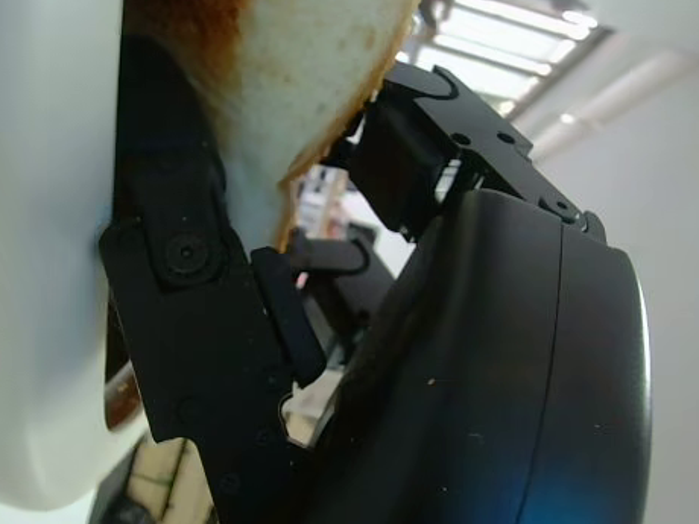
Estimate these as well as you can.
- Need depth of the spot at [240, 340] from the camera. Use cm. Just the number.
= 7.4
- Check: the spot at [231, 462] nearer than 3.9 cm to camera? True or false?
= False
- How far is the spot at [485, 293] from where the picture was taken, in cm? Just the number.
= 6.7
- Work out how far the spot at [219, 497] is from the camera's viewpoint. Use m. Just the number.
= 0.068
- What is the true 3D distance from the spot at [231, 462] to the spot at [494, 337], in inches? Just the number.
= 1.7
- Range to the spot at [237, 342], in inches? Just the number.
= 2.9
